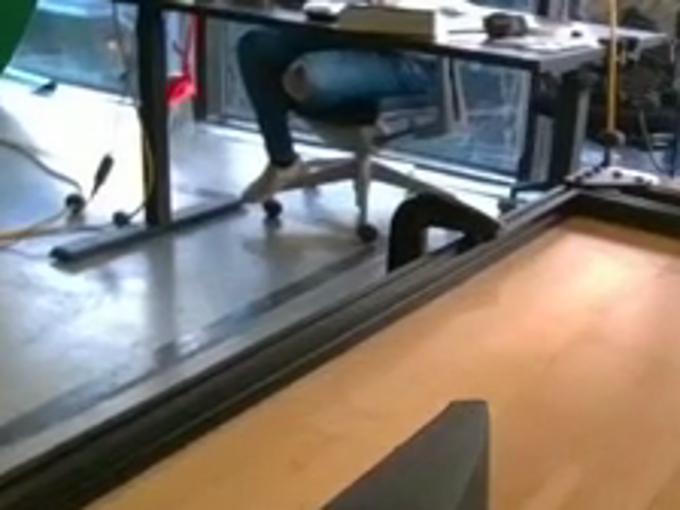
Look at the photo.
Tell me the distance from the viewpoint to point (101, 280).
Answer: The z-distance from the camera to point (101, 280) is 2.85m.
Which one is more distant from the lens: point (268, 71) or point (593, 332)?
Answer: Between point (268, 71) and point (593, 332), the more distant from the lens is point (268, 71).
Camera-to-point (280, 262) range?
Answer: The range from the camera to point (280, 262) is 3.01m.
Pick the farther one: point (456, 138) or point (481, 472).
Answer: When point (456, 138) and point (481, 472) are compared by camera distance, the farther is point (456, 138).
Point (141, 256) is how far from the camera?
Answer: In this image, the depth of point (141, 256) is roughly 3.03m.
